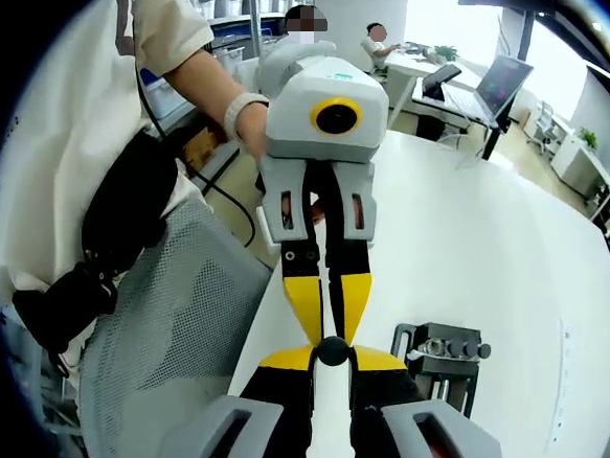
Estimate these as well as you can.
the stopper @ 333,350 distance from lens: 11.1 centimetres
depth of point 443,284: 27.7 centimetres
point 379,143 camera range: 13.0 centimetres
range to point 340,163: 15.4 centimetres
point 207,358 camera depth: 25.3 centimetres
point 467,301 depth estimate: 25.5 centimetres
